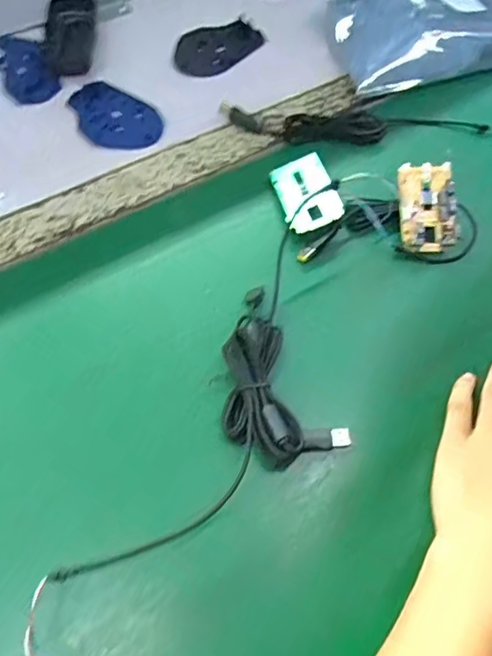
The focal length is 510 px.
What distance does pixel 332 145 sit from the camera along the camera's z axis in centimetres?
50.5

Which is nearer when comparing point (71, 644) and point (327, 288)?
point (71, 644)

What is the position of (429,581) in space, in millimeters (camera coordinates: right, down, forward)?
(111, 154, 306)

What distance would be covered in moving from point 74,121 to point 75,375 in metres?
0.272

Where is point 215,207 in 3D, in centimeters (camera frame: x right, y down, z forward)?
(-2.8, -11.1, 46.4)

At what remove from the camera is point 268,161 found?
49.9 cm

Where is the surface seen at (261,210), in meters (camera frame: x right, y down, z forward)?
(0.014, -0.108, 0.465)

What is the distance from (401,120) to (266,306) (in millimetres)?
257

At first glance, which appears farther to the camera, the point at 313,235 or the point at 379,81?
the point at 379,81

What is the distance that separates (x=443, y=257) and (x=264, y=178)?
18.2 centimetres

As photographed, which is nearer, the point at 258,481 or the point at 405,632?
the point at 405,632

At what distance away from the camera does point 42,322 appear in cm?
42.3

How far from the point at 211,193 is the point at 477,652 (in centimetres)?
39.6

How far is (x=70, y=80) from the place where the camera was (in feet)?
1.796

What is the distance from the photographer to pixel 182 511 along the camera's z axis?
47.1 cm

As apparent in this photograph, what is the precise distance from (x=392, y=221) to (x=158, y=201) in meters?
0.210

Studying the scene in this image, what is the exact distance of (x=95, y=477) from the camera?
0.465 m

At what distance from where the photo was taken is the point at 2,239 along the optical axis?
1.455ft

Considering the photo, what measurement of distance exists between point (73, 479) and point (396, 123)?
0.464m

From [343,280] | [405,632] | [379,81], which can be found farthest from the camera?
[379,81]

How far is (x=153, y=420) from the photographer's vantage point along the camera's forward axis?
46.0cm

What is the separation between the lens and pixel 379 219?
17.66 inches

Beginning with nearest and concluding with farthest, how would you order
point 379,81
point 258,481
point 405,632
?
point 405,632 → point 258,481 → point 379,81
